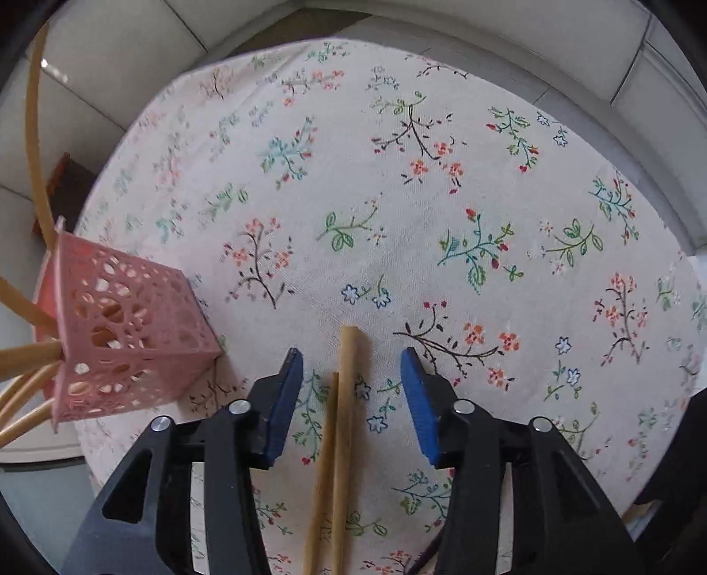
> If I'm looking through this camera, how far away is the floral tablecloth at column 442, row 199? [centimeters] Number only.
13.1
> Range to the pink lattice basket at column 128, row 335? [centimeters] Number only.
8.6
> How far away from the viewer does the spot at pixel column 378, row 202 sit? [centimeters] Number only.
13.8
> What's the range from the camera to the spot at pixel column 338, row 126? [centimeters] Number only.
15.3
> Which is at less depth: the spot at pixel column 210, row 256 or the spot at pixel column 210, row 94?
spot at pixel column 210, row 256
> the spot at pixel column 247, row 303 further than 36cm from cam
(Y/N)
N
